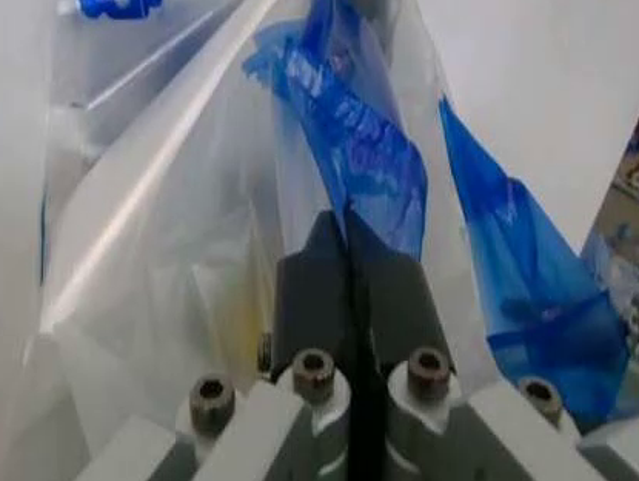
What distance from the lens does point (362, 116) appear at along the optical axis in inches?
5.56

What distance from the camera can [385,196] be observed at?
0.139 m

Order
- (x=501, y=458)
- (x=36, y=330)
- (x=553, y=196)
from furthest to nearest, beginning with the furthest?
(x=553, y=196)
(x=36, y=330)
(x=501, y=458)

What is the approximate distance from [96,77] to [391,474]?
229mm

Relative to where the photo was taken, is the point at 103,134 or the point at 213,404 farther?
the point at 103,134

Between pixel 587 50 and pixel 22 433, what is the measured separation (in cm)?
55.0

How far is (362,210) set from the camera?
13.6cm

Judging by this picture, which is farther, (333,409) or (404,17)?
(404,17)

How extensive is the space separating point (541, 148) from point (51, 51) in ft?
1.512

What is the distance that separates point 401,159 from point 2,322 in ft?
0.837

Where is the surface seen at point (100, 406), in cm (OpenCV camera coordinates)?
(-10.7, 6.1, 23.9)

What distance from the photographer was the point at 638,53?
0.562 m

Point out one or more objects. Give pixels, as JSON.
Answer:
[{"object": "bag film", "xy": [193, 176]}]

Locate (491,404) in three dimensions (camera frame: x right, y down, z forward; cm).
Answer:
(2.5, 1.8, 7.3)

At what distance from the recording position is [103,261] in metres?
0.239

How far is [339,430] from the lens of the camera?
0.085m

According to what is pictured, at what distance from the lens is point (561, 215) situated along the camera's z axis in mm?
608

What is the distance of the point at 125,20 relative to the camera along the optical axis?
9.79 inches
